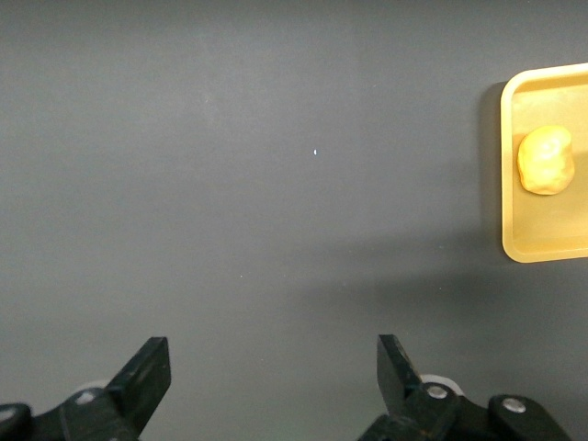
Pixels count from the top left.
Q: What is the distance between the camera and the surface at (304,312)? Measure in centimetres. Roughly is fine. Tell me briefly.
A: I'd estimate 56 centimetres.
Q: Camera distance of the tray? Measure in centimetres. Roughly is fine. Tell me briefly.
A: It's 50 centimetres away.
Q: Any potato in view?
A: yes
